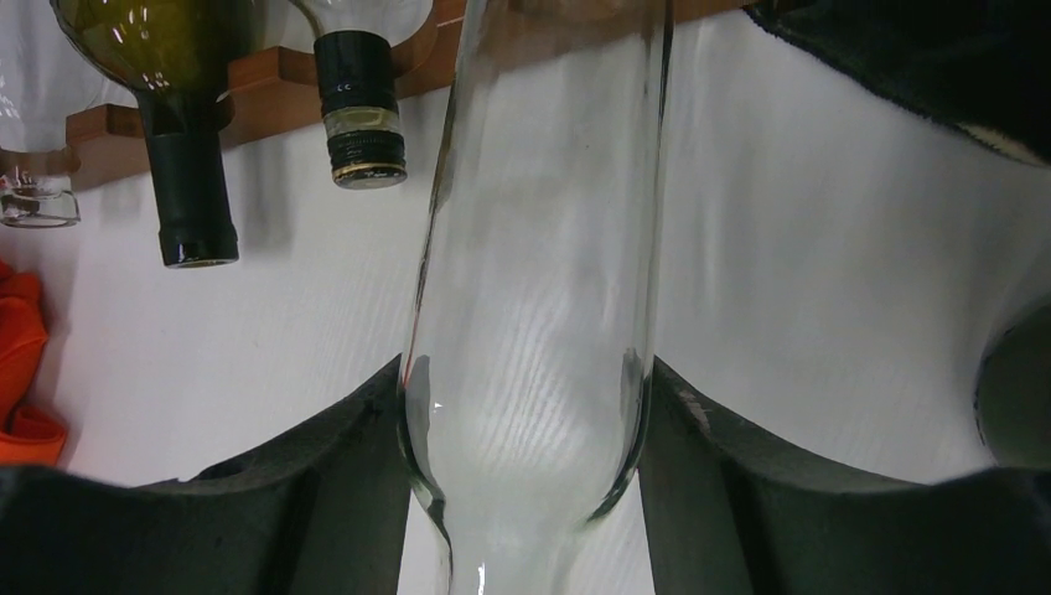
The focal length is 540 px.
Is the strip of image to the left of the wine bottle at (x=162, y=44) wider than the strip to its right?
no
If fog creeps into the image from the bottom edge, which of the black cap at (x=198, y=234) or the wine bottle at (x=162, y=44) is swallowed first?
the black cap
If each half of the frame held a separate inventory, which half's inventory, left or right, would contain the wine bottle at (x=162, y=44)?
left
